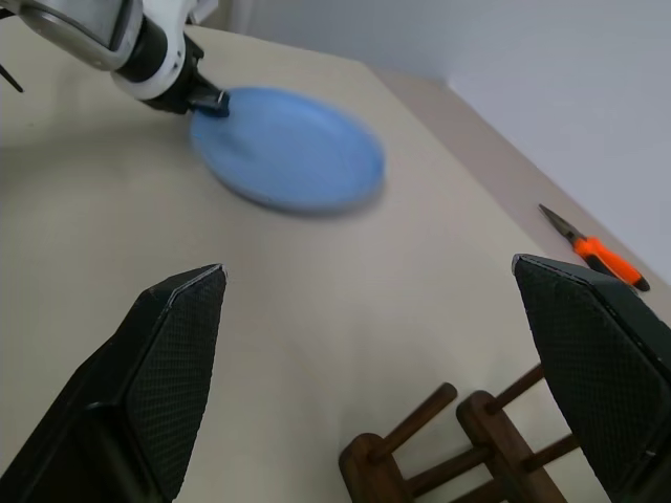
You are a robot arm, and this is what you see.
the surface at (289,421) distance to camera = 9.2in
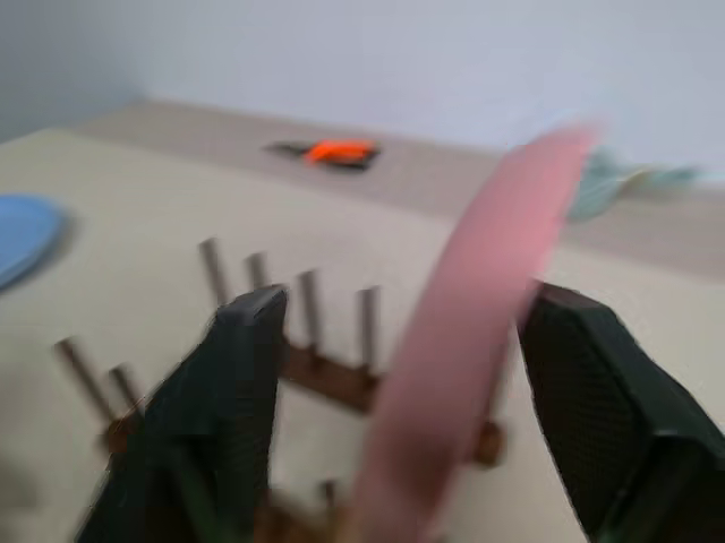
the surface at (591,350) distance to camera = 2.7in
